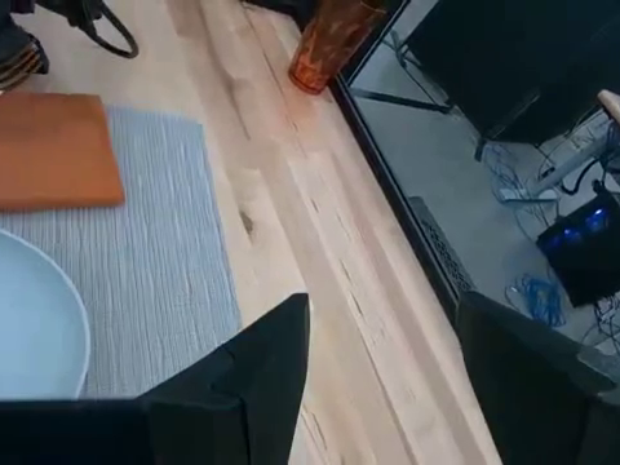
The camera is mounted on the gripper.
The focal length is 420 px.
### Dragging the plate @ (8, 330) to the left in the image: toward the centre or away from the centre?
Away from the centre.

### Does the grey placemat @ (137, 251) come after or before the image centre in a left-to-right scan?
Before.

